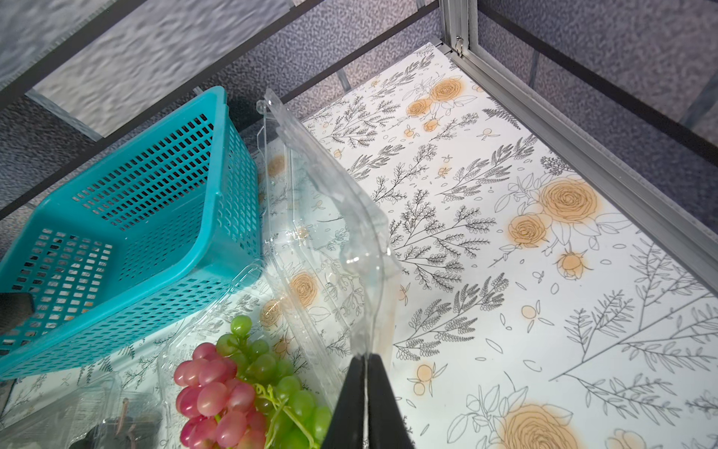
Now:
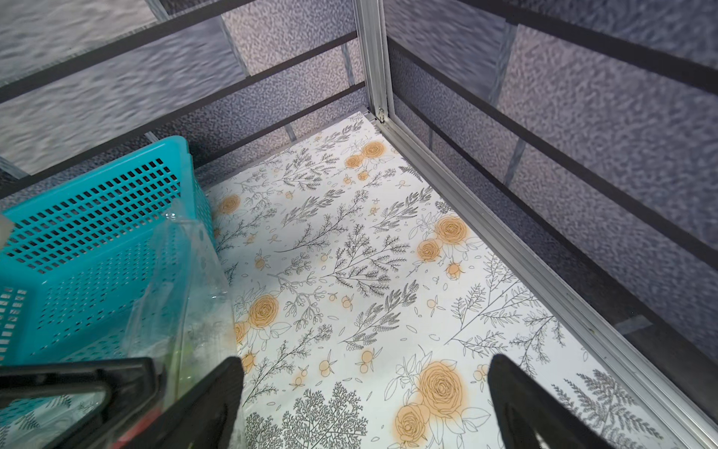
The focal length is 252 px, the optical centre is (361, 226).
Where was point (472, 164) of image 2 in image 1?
[612, 97]
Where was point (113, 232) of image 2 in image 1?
[173, 194]
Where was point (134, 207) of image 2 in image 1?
[186, 168]
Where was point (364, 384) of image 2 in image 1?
[418, 411]
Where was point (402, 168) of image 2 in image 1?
[488, 112]
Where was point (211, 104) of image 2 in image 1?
[255, 49]
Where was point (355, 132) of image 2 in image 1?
[422, 70]
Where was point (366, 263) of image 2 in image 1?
[429, 242]
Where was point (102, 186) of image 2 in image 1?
[156, 147]
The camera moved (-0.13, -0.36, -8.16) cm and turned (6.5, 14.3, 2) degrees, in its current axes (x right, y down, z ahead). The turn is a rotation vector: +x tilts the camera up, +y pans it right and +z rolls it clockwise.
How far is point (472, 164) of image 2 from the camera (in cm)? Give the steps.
Same point in image 1: (612, 97)
Lens distortion: small, but non-square pixels can throw off triangulation
Depth by eye ≈ 38.8 cm
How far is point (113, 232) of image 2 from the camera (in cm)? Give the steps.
Same point in image 1: (173, 194)
Lens distortion: small
Corrected for the turn = (173, 194) rotated by (-6.5, -14.3, -2) degrees = (51, 228)
Parallax in x = 51 - 113 = -62 px
Pixels from centre = 51 - 361 = -310 px
Depth = (focal length × move right - pixels from centre × move ahead) / parallax = (252 × (-0.13) - (-310) × (-8.16)) / (-62) = (-32.76 - 2529.6) / (-62) = -2562.36 / (-62) = 41.3 cm
